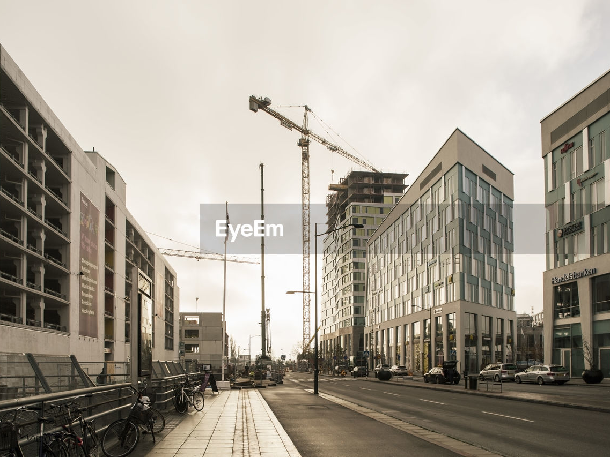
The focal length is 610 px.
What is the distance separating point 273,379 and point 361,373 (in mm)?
21415

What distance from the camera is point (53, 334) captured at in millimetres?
42866

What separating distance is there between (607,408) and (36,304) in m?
36.1

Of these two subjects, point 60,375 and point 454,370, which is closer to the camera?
point 60,375

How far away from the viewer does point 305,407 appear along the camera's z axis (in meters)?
23.0

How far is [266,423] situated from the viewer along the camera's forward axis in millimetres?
16402

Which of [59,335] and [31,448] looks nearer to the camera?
[31,448]

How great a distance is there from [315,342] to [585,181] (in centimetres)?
2767

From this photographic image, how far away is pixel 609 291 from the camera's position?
47.8 meters

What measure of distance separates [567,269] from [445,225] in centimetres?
2168

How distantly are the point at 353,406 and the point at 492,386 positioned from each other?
59.7 feet

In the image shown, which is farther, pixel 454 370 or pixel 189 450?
pixel 454 370

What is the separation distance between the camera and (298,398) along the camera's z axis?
29.5 meters

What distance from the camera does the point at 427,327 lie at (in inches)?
3150

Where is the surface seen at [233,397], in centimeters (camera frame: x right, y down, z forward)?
(-353, 835, 2994)

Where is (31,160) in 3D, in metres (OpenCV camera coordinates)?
(-19.54, -4.84, 43.30)

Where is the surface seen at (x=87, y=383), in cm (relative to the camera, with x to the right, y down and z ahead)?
(-410, 293, 1139)

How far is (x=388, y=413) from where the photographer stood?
809 inches

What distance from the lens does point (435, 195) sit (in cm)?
7819

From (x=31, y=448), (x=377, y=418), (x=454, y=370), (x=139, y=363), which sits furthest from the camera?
(x=454, y=370)

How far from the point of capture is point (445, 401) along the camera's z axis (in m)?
26.9

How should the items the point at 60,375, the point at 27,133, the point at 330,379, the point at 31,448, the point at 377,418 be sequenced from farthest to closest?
the point at 330,379 > the point at 27,133 > the point at 377,418 > the point at 60,375 > the point at 31,448

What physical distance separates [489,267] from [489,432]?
65243mm
